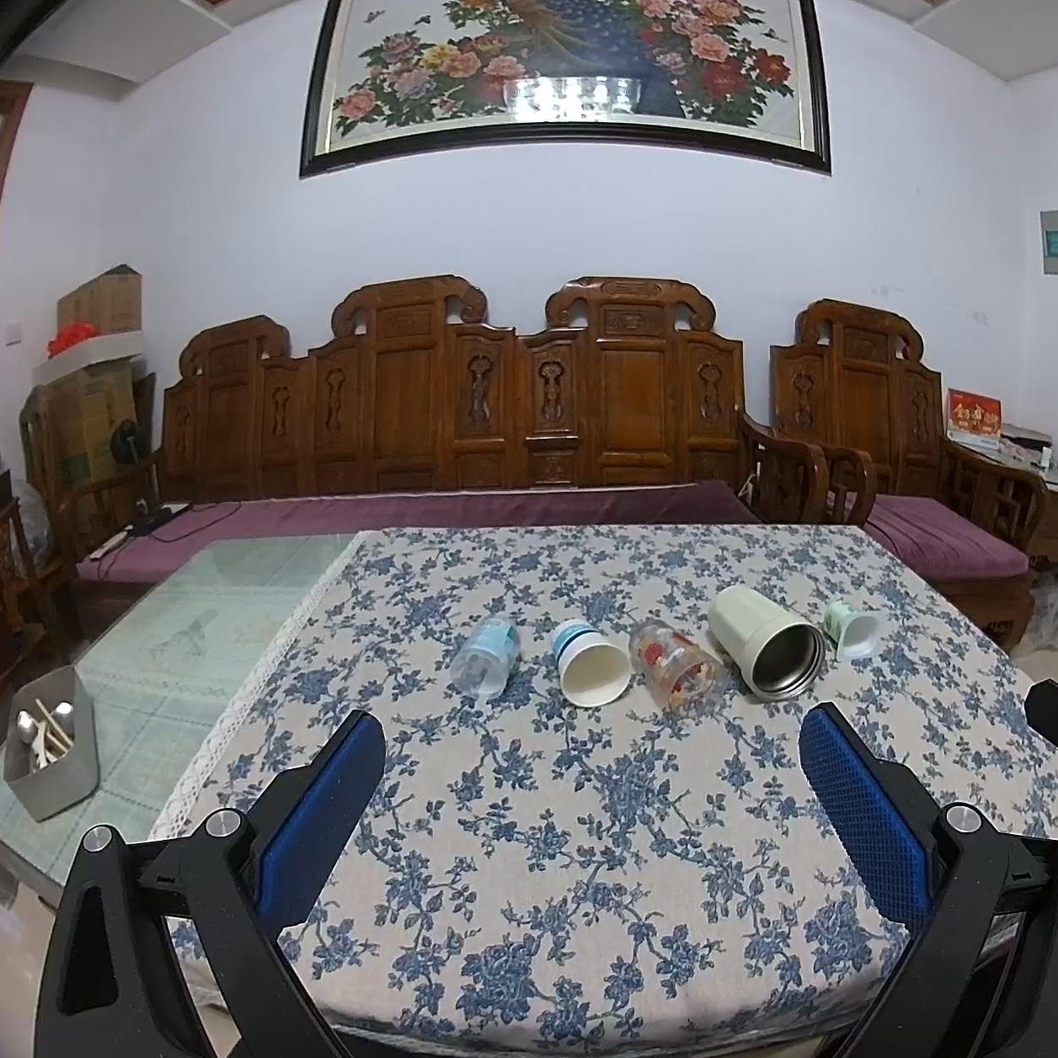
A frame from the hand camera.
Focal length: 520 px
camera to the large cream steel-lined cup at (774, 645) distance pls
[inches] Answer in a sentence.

The large cream steel-lined cup at (774, 645) is at a depth of 20.0 in.

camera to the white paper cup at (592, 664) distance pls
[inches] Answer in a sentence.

The white paper cup at (592, 664) is at a depth of 19.6 in.

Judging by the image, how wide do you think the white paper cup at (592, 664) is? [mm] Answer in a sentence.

The true width of the white paper cup at (592, 664) is 87 mm.

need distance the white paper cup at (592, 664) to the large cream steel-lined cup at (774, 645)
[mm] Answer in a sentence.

The distance from the white paper cup at (592, 664) to the large cream steel-lined cup at (774, 645) is 188 mm.

